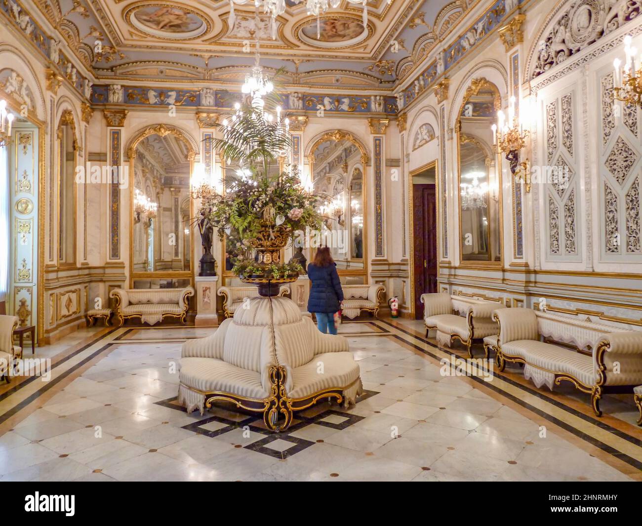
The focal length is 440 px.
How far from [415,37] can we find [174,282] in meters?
7.23

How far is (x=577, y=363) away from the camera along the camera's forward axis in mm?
4250

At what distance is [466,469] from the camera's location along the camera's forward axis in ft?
9.40

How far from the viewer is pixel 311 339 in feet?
14.5

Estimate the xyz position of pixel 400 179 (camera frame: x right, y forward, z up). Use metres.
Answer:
(1.89, 10.54, 1.98)

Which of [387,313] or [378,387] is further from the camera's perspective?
[387,313]

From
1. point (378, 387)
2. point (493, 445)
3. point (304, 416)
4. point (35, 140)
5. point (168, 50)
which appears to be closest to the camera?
point (493, 445)

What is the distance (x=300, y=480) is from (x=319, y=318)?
3410mm

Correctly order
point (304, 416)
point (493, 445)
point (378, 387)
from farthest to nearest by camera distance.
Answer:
1. point (378, 387)
2. point (304, 416)
3. point (493, 445)

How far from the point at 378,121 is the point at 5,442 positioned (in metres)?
9.42

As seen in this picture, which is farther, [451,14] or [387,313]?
[387,313]

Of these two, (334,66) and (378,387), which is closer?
(378,387)

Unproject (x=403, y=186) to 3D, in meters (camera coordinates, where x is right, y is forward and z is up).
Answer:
(1.94, 10.41, 1.79)

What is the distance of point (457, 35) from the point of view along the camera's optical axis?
7598 millimetres

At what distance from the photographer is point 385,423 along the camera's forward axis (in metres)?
3.74

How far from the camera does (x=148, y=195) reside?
406 inches

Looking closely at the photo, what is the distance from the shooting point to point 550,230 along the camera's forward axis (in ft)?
18.3

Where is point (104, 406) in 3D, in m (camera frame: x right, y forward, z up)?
(-2.05, 4.21, -1.36)

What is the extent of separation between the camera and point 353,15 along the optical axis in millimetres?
8250

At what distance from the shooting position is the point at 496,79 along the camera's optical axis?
262 inches

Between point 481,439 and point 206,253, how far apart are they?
7482mm

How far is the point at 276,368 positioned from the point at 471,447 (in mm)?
1562

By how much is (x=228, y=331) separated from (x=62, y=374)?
102 inches
